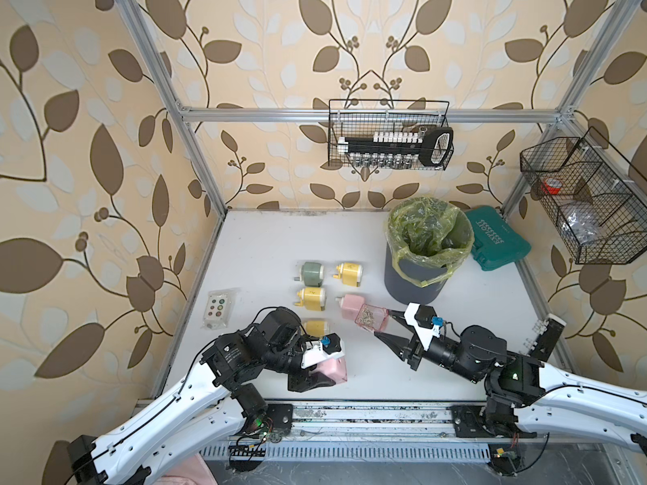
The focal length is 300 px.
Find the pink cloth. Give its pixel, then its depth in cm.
(193, 470), 69.7 cm
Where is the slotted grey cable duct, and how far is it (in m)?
(345, 453), 0.713 m
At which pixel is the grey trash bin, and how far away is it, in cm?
(402, 292), 98.7 cm
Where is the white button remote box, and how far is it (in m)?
(217, 304), 0.929 m
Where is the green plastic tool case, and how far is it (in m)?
(497, 243), 1.054 m
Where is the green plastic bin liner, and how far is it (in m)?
(438, 232), 0.824 m
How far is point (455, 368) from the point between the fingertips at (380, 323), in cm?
16.4
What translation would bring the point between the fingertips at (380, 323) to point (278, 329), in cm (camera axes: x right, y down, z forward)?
-19.6, -1.6, -9.2
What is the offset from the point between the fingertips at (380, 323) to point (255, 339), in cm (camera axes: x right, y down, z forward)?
-24.1, 0.8, -8.0
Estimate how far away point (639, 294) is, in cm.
70.5
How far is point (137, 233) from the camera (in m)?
0.78
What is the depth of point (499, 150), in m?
1.05
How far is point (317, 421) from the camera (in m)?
0.76
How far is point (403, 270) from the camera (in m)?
0.80
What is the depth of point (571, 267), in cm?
92.1
